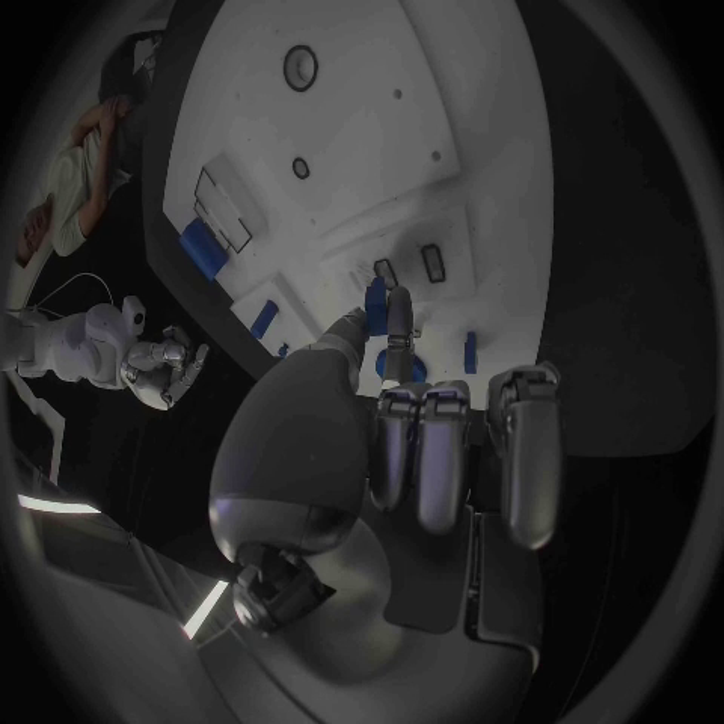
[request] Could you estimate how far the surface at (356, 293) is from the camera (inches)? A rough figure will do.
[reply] 7
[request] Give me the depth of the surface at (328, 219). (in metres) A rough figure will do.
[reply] 0.13
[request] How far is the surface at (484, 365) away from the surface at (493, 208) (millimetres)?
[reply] 122
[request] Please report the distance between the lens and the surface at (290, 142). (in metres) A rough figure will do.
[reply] 0.09
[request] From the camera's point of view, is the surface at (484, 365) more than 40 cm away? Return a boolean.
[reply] false
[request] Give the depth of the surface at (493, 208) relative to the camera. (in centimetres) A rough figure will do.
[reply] 9
